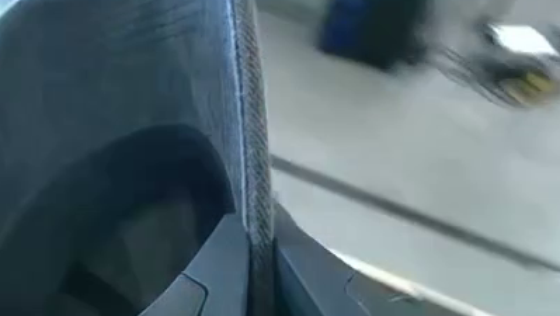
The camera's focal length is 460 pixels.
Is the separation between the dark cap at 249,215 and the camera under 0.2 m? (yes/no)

yes

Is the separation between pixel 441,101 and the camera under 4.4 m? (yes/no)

yes

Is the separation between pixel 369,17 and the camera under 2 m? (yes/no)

no

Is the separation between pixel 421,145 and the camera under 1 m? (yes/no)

no

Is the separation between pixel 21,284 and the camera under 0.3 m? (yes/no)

yes

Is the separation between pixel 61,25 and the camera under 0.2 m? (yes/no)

yes

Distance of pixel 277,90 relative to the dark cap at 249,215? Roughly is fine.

2.5 m

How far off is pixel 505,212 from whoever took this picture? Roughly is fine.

2.1 m

